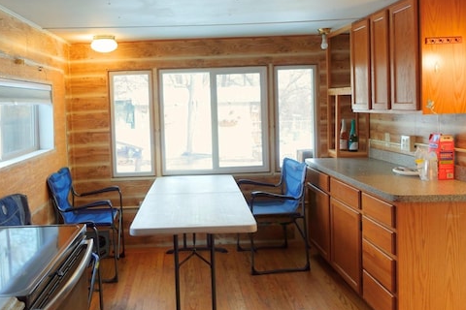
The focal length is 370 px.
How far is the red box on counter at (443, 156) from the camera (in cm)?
240.0
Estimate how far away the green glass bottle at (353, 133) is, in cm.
350.8
